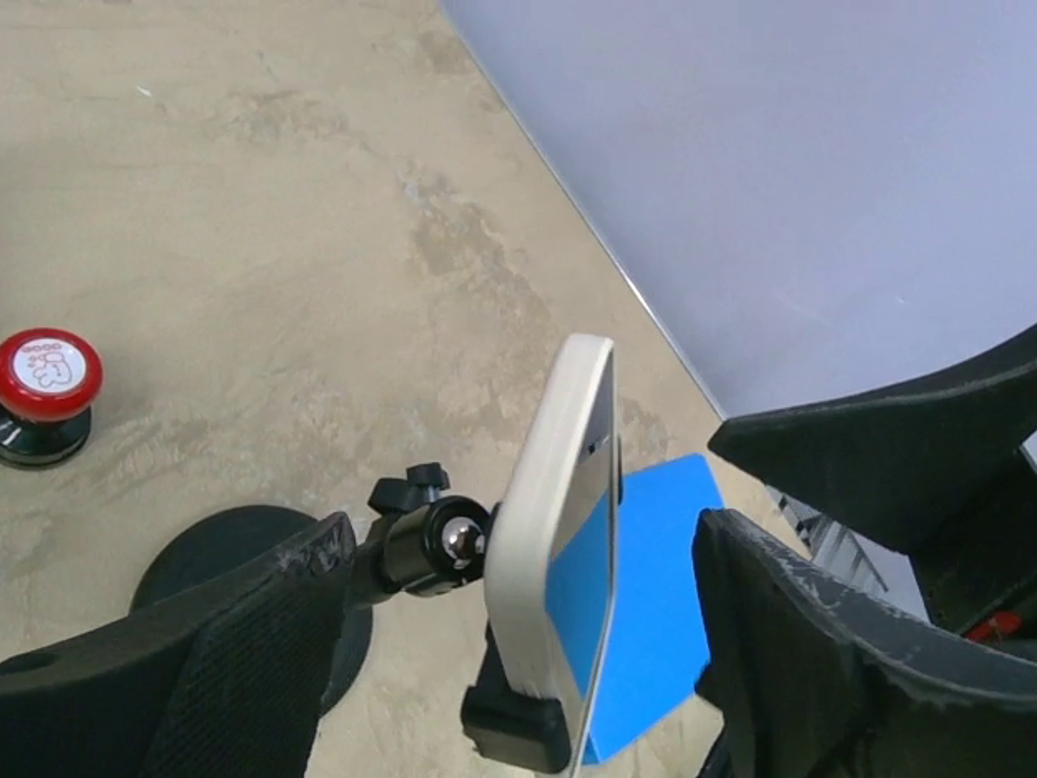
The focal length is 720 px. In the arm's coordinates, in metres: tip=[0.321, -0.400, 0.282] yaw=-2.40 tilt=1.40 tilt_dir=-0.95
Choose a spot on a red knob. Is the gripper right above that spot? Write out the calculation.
Red knob: pixel (44, 373)
Going straight down, the gripper lands at: (538, 526)
Offset right in the picture ≈ -0.106 m
Offset up in the picture ≈ 0.093 m
Picture right, in the arm's axes = (cos(yaw), sin(yaw)) = (cos(-2.40), sin(-2.40)) = (-0.737, -0.675)
Picture up, in the arm's axes = (-sin(yaw), cos(yaw)) = (0.675, -0.737)
Move = offset right · picture right + offset up · picture up = -0.106 · (-0.737, -0.675) + 0.093 · (0.675, -0.737) = (0.141, 0.003) m
Goal = tip + move = (0.321, -0.400) + (0.141, 0.003) = (0.462, -0.397) m
Length of the move = √(0.141² + 0.003²) = 0.141 m
Lined up (within 0.02 m)? 0.141 ≥ 0.02, so no
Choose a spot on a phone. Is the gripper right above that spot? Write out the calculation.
Phone: pixel (552, 552)
Going straight down, the gripper lands at: (538, 526)
Offset right in the picture ≈ -0.001 m
Offset up in the picture ≈ -0.009 m
Picture right, in the arm's axes = (cos(yaw), sin(yaw)) = (cos(-2.40), sin(-2.40)) = (-0.737, -0.675)
Picture up, in the arm's axes = (-sin(yaw), cos(yaw)) = (0.675, -0.737)
Move = offset right · picture right + offset up · picture up = -0.001 · (-0.737, -0.675) + (-0.009) · (0.675, -0.737) = (-0.005, 0.007) m
Goal = tip + move = (0.321, -0.400) + (-0.005, 0.007) = (0.316, -0.393) m
Length of the move = √((-0.005)² + 0.007²) = 0.009 m
Lined up (within 0.02 m)? 0.009 < 0.02, so yes
